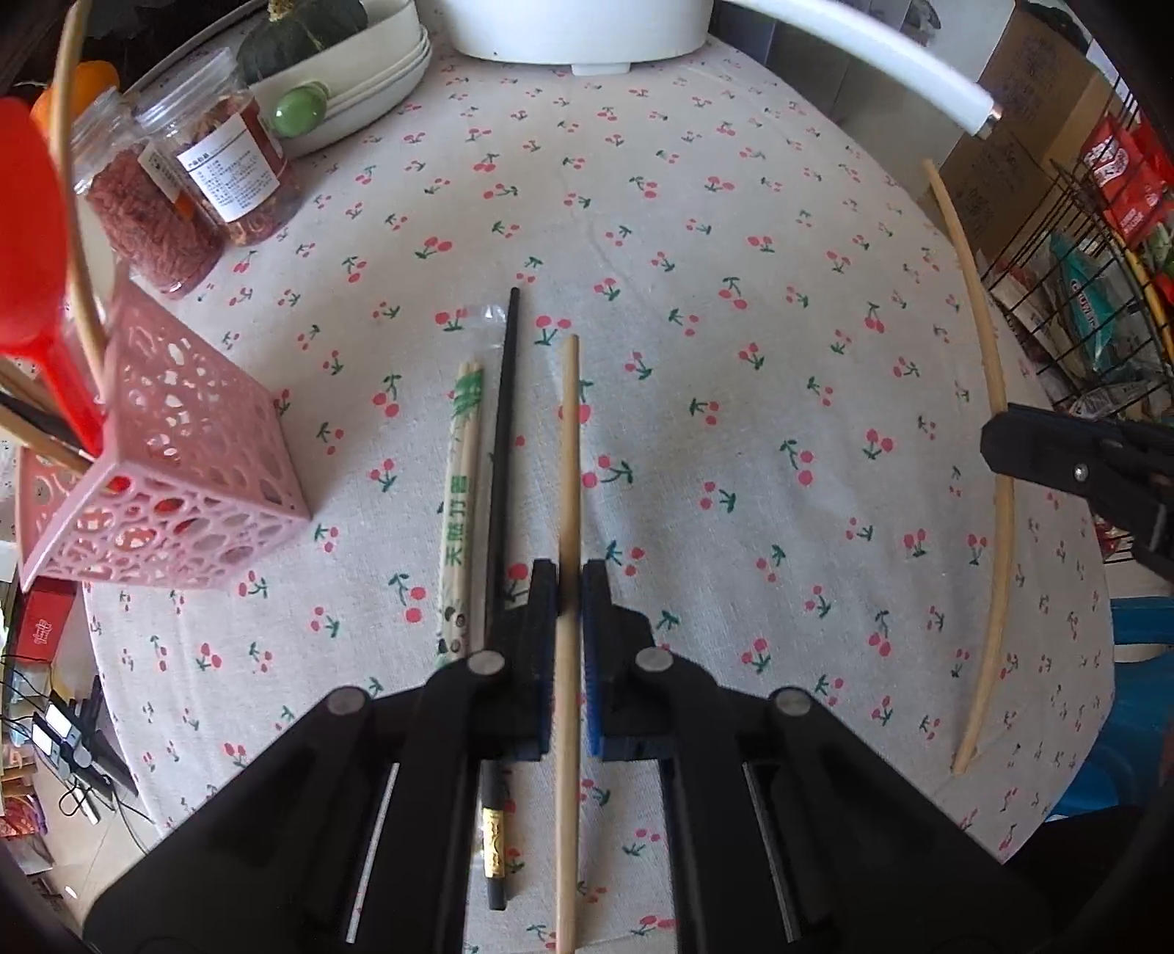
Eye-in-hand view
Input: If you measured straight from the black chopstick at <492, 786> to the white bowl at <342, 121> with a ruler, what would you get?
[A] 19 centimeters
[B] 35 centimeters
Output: [B]
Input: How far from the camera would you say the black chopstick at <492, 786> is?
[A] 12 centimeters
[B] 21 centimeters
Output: [A]
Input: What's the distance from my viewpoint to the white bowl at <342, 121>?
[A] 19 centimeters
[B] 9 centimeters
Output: [A]
